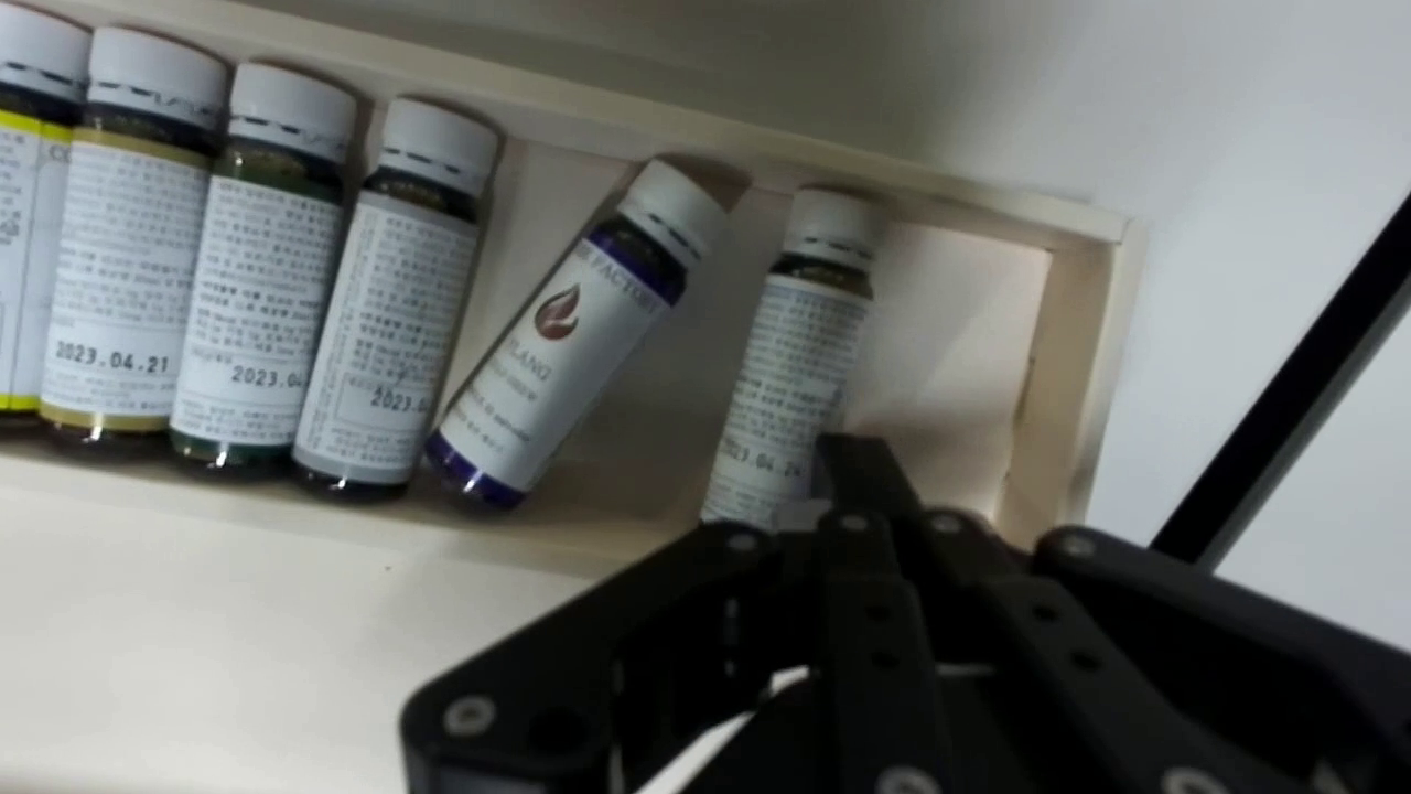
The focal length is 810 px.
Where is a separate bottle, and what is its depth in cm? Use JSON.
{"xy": [800, 351], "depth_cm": 16.2}
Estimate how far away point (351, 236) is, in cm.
15.4
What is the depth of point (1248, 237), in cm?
19.5
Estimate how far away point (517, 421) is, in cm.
15.8
